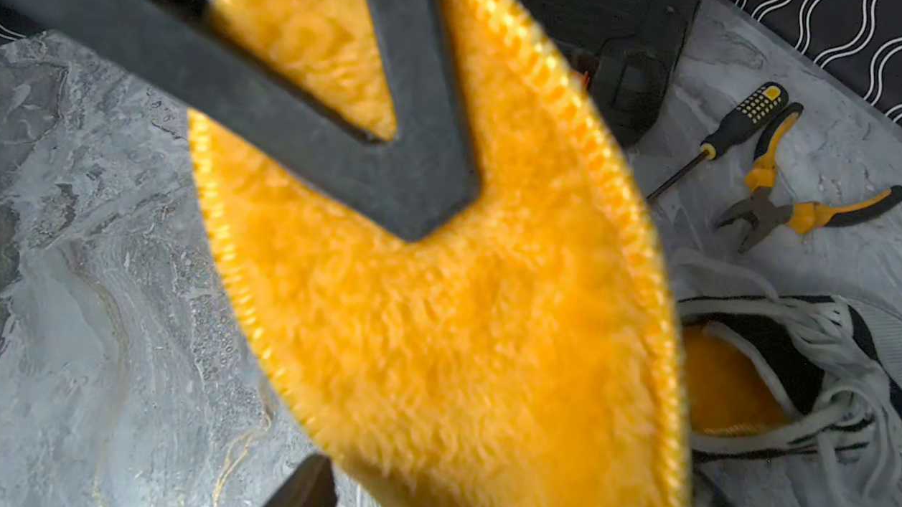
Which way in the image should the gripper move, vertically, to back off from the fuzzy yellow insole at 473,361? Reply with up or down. down
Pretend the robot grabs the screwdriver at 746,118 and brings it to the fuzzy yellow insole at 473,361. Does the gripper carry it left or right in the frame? left
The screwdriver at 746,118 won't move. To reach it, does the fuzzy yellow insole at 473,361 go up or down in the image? up
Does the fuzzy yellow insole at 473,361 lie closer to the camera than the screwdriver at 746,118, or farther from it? closer
